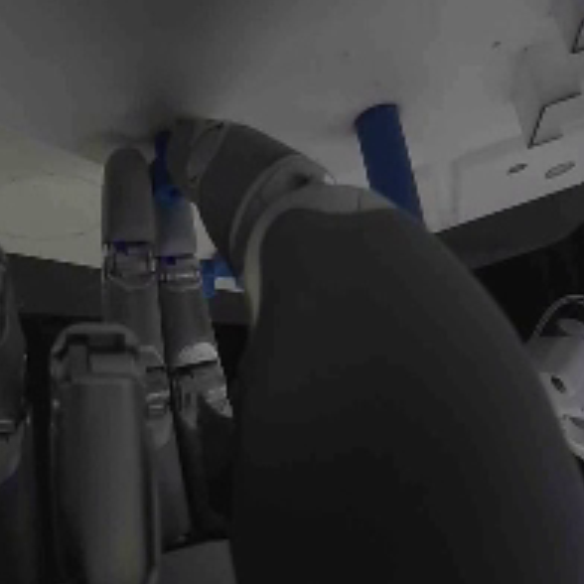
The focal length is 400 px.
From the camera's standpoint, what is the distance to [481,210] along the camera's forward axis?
0.322m

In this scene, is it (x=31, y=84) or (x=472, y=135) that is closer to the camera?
(x=31, y=84)

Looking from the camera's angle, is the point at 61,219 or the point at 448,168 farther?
the point at 448,168

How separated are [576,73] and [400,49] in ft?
0.263

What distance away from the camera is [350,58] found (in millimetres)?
104

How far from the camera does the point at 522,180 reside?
10.32 inches

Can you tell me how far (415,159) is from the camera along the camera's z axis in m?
0.207

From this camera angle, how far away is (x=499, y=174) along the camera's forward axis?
238 millimetres

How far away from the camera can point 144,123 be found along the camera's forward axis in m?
0.106

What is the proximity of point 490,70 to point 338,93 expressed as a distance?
0.074 m

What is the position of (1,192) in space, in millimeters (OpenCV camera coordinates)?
(-116, -33, 132)

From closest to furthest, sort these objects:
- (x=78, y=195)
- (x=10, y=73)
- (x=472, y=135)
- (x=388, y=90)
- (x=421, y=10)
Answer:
(x=10, y=73) → (x=421, y=10) → (x=388, y=90) → (x=78, y=195) → (x=472, y=135)

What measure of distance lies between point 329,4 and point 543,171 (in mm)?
236

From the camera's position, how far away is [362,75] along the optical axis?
112 millimetres

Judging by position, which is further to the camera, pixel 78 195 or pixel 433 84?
pixel 78 195

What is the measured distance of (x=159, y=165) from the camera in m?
0.118

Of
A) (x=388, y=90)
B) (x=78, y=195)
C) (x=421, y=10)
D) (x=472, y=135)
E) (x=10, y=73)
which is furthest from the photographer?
(x=472, y=135)

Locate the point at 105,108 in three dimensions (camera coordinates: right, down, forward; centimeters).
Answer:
(-4.9, -3.9, 9.5)

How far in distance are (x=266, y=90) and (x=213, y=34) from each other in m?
0.027

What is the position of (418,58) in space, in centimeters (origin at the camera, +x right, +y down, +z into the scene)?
(3.9, -5.6, 11.0)

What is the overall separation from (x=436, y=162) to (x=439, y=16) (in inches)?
4.36

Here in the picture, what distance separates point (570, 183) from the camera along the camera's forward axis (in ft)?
1.019
